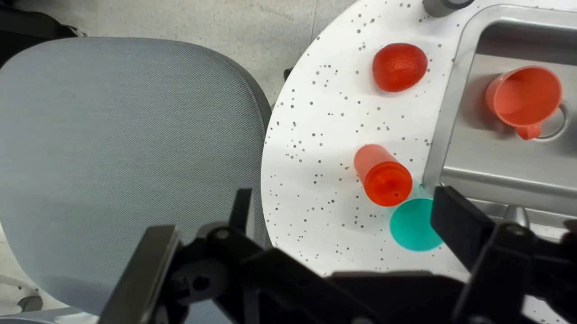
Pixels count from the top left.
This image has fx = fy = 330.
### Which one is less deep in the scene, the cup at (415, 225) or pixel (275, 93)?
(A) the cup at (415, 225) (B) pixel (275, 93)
(A) the cup at (415, 225)

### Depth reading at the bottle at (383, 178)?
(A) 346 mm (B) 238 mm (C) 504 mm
(B) 238 mm

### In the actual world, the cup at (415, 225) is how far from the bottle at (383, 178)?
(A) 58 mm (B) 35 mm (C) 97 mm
(A) 58 mm

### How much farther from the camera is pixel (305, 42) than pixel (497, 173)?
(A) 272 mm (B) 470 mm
(B) 470 mm

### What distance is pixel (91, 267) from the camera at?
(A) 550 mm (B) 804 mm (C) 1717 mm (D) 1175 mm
(A) 550 mm

